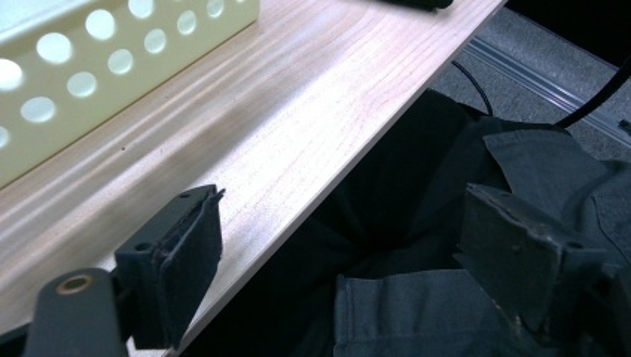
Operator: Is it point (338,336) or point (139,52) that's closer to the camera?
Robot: Point (139,52).
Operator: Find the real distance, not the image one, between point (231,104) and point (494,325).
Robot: 195 millimetres.
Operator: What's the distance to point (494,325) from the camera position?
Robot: 192 millimetres.
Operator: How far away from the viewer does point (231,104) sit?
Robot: 140 millimetres.
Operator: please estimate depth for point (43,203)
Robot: 112 millimetres.
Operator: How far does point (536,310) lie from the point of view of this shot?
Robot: 68 millimetres.
